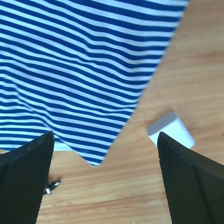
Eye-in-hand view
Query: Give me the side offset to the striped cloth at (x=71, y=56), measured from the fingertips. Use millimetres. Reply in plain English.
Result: Close to 39 mm to the left.
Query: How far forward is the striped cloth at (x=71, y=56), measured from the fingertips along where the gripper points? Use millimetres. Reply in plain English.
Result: About 102 mm.
